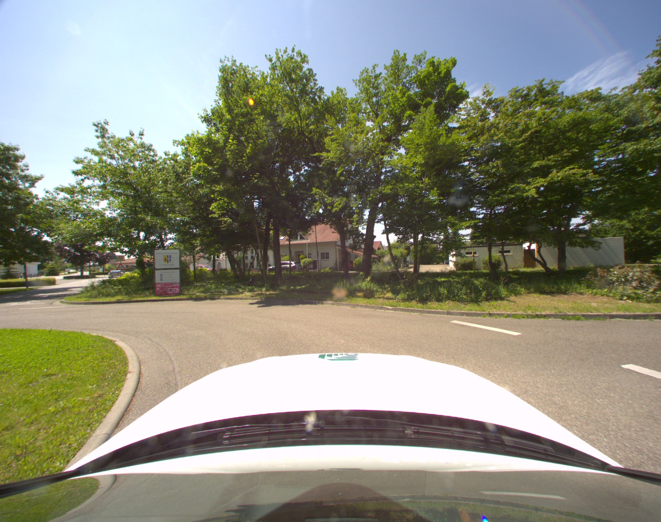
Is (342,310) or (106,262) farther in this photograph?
(106,262)

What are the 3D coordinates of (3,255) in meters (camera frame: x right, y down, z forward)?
(-25.13, -0.33, 18.75)

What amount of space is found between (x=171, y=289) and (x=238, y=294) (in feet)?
13.7

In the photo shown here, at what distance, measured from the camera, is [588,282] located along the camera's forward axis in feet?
27.3

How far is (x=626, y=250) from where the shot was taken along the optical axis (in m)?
23.4

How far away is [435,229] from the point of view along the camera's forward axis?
972 centimetres

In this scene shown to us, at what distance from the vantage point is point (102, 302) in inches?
481

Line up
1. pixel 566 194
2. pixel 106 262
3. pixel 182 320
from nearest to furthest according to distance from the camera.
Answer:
pixel 182 320
pixel 566 194
pixel 106 262

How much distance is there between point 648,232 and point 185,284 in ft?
127

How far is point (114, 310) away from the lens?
31.8 feet

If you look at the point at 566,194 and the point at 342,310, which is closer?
the point at 342,310

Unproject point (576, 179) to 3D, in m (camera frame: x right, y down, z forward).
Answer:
(8.23, -2.71, 8.43)

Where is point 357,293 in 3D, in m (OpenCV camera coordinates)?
(0.93, 1.39, 10.14)

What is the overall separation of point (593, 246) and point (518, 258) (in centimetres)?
521

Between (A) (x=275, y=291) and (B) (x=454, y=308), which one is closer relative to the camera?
(B) (x=454, y=308)

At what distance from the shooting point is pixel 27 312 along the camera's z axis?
10.0 metres

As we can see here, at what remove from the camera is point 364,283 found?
11.9 m

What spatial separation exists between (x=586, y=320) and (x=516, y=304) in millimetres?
1550

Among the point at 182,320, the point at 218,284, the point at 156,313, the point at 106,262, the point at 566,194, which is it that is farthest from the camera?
the point at 106,262

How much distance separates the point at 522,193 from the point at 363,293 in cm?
696

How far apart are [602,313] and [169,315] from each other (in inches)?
478

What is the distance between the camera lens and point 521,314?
6.39 metres

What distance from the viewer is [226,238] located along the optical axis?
18042mm
